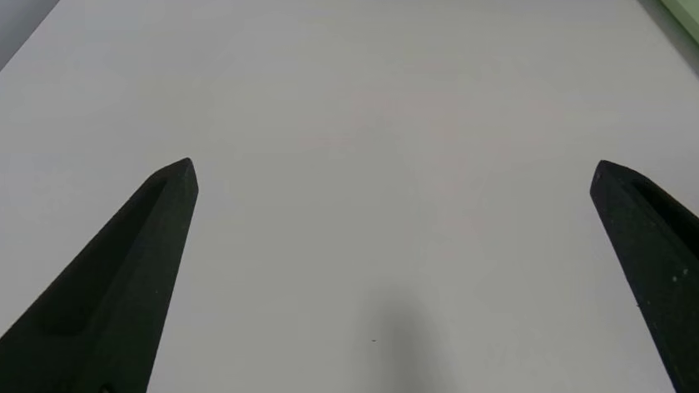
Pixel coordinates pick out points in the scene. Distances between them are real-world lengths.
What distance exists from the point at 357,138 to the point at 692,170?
15.7 cm

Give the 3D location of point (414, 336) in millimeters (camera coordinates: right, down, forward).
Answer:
(23, 50, 192)

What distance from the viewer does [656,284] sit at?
0.097m

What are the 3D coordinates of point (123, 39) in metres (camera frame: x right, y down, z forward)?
(-0.148, -0.103, 0.348)

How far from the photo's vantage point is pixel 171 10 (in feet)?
1.225

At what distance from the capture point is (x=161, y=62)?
12.87 inches

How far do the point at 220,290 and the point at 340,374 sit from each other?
0.193ft

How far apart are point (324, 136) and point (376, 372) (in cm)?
12.8

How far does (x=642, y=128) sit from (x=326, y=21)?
0.202m

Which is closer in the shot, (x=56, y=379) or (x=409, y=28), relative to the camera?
(x=56, y=379)

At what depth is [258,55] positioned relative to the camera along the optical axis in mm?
329

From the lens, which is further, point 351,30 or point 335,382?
point 351,30

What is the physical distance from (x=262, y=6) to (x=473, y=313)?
270mm

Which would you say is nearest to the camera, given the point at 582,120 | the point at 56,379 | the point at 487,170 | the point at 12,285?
the point at 56,379

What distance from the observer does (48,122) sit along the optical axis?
28.9 cm

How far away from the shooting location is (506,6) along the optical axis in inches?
14.14

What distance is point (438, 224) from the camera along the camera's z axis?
22.8 cm

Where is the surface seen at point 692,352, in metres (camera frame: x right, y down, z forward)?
(0.055, 0.025, 0.086)

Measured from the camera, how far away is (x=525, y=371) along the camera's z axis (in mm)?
182

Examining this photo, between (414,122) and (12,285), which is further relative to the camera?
(414,122)

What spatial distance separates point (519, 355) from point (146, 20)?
0.320 m

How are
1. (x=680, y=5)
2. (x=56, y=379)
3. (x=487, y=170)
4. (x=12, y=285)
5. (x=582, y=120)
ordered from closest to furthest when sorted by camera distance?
1. (x=56, y=379)
2. (x=12, y=285)
3. (x=487, y=170)
4. (x=582, y=120)
5. (x=680, y=5)

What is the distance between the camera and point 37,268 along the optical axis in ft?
0.723
